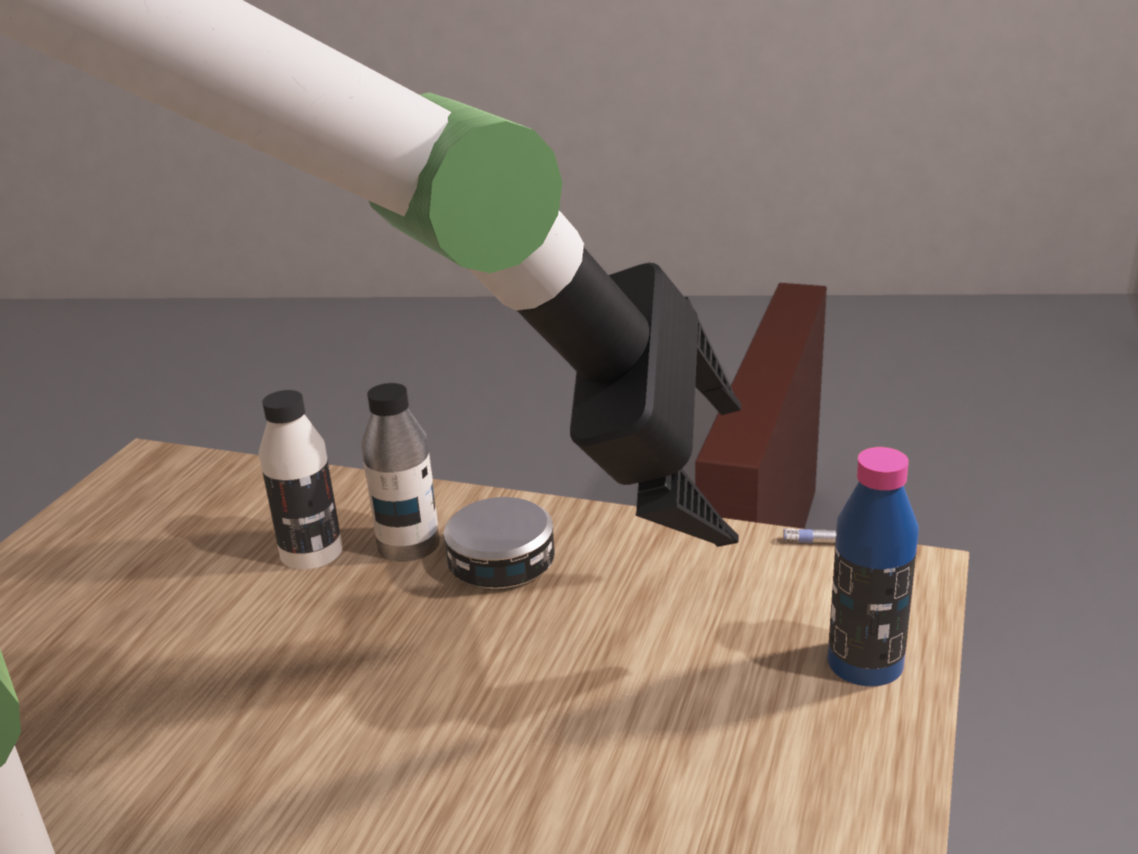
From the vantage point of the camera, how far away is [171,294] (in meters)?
3.995

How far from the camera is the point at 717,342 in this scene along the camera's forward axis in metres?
3.467

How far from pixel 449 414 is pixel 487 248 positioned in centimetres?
263.0

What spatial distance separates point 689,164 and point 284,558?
2846 millimetres

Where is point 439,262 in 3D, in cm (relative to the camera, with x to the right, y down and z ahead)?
(-41.9, -53.2, 382.6)

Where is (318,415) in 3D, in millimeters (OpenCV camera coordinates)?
(-677, -32, 3193)

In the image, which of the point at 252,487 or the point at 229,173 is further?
the point at 229,173

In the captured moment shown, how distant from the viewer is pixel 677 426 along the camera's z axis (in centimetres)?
64.7

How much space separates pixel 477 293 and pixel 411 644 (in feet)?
10.098

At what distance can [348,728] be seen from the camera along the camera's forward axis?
77.7 centimetres

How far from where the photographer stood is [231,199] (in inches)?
149.72

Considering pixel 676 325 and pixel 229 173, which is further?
pixel 229 173

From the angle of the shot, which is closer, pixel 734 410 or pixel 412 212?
pixel 412 212

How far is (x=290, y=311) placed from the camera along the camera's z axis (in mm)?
3841

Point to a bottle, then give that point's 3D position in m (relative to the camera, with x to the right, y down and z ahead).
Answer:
(873, 573), at (0.191, 0.092, 0.742)

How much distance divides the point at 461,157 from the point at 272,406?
0.418m

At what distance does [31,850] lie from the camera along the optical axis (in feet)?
1.856

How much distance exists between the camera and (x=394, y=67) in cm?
353.8
